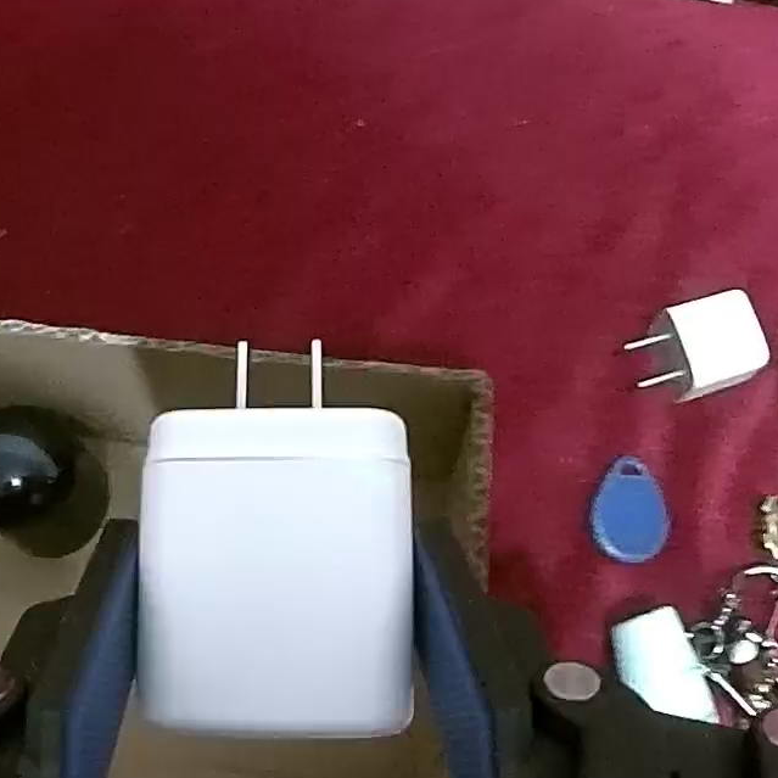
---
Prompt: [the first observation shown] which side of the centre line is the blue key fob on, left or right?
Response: right

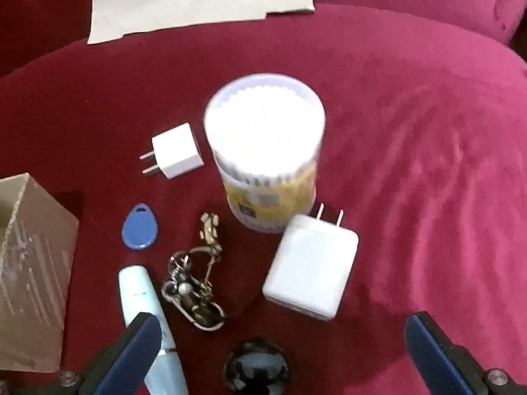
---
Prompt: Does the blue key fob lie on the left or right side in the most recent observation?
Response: left

